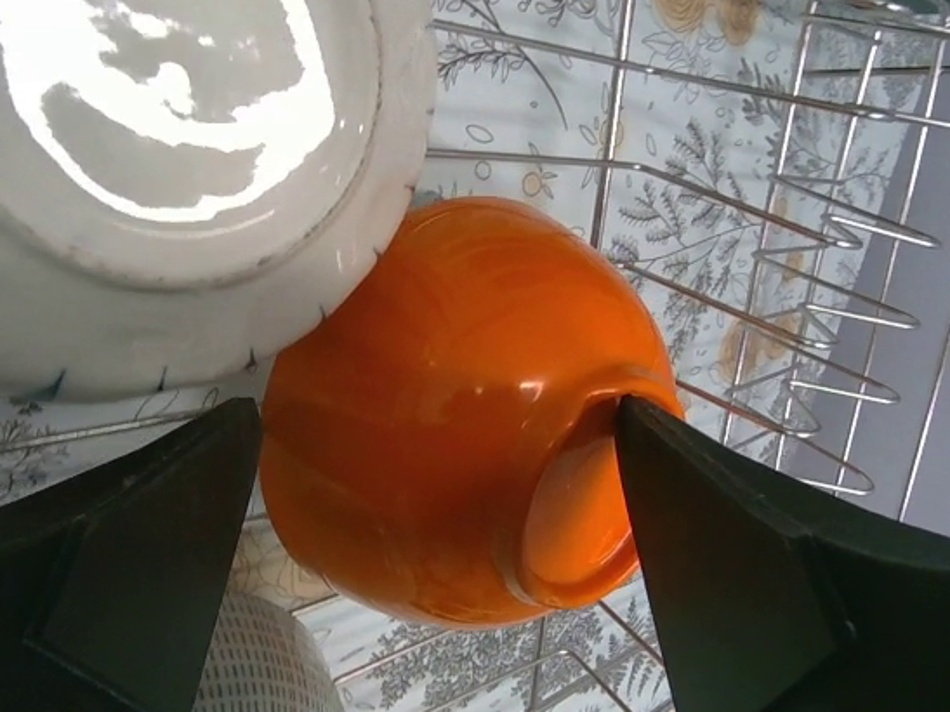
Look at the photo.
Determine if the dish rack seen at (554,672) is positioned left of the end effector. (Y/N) N
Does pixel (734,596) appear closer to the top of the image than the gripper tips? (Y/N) N.
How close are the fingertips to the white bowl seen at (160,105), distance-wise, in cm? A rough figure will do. About 9 cm.
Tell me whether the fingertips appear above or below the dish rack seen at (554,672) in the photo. Above.
